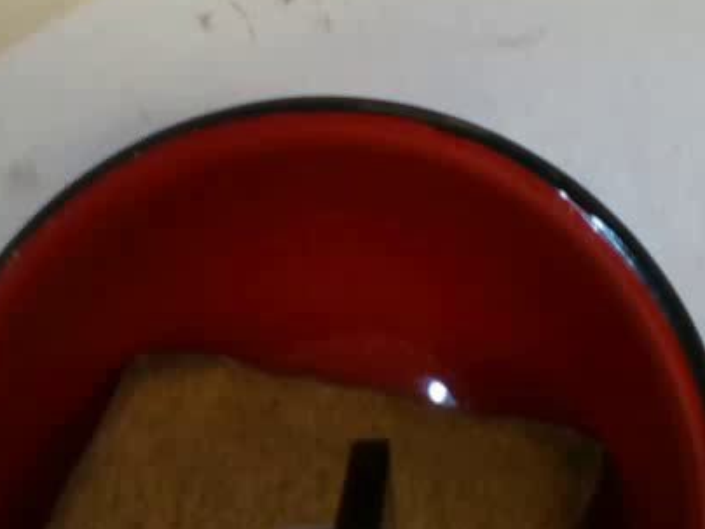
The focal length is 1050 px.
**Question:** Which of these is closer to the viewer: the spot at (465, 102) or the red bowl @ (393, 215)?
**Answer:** the red bowl @ (393, 215)

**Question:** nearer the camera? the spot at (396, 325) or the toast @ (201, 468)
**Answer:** the toast @ (201, 468)

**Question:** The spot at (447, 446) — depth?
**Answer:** 22.0 cm

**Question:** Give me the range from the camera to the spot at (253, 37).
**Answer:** 27.2 cm

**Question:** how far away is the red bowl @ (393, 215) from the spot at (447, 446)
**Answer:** 5.1 cm

